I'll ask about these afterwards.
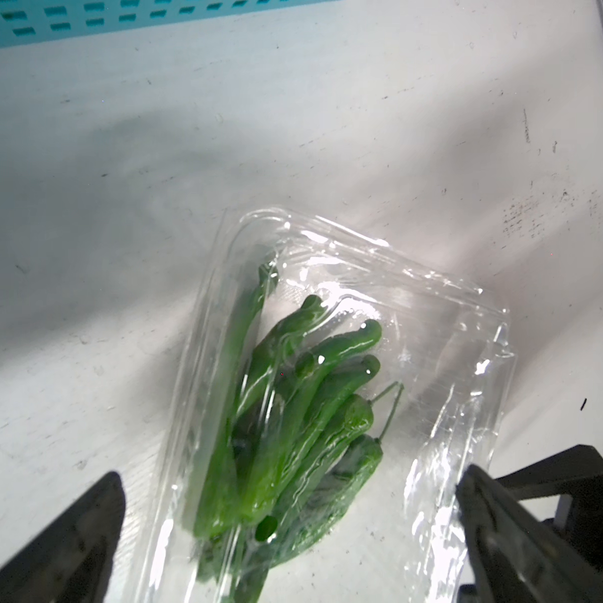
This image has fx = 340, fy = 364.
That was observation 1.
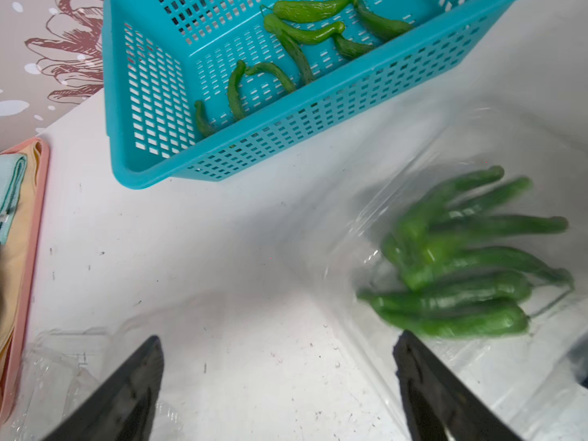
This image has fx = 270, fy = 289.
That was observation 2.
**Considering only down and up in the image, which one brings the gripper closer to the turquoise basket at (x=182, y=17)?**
up

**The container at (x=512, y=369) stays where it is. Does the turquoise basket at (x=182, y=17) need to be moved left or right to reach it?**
right

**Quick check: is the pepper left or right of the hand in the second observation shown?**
right

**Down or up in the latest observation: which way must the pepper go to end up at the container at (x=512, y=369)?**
down

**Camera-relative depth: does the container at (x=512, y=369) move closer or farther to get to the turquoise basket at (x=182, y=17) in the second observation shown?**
farther

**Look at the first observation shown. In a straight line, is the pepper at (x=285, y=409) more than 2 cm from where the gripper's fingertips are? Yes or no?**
yes

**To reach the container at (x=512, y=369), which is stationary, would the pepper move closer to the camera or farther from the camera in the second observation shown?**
closer

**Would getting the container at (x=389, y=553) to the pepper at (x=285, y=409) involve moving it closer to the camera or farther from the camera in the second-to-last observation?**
closer

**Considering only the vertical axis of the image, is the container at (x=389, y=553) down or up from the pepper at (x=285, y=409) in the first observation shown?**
down

